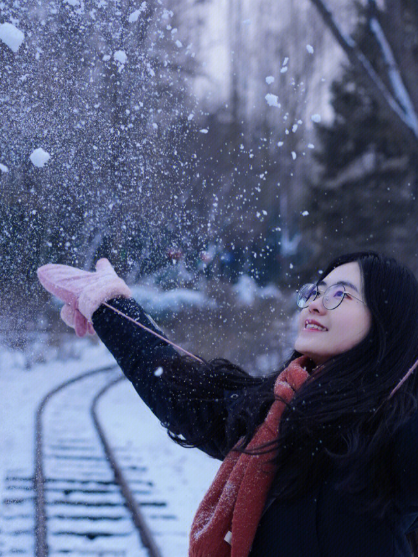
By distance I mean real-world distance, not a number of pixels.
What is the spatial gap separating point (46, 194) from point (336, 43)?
9988mm

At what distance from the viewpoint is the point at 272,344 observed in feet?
24.9

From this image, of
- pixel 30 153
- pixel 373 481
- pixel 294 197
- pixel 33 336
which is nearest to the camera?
pixel 373 481

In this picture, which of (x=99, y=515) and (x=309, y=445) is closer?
(x=309, y=445)

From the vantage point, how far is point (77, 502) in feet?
21.9

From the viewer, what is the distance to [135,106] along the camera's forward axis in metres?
3.10

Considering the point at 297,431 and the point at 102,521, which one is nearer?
the point at 297,431

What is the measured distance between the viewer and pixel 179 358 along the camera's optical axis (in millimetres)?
2019

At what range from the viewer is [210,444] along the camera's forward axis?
1.94 m

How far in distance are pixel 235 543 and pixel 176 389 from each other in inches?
17.6

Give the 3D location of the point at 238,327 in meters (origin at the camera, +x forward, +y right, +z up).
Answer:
(5.57, 0.19, -0.32)

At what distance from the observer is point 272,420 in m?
1.69

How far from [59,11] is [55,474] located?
17.1ft

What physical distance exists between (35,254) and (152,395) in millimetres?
1482

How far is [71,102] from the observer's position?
3.00 m

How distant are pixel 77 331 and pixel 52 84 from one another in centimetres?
114

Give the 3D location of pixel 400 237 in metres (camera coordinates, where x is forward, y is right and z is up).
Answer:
(18.79, 4.21, 0.90)

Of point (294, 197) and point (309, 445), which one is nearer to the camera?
point (309, 445)

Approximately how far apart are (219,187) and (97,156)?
1.89 ft

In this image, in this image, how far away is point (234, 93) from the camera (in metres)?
3.91

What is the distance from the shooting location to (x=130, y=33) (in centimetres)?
306

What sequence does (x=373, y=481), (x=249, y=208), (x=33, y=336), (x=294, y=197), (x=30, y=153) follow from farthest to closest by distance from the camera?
(x=294, y=197)
(x=33, y=336)
(x=249, y=208)
(x=30, y=153)
(x=373, y=481)

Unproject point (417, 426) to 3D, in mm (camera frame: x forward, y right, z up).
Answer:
(1485, 367, -260)
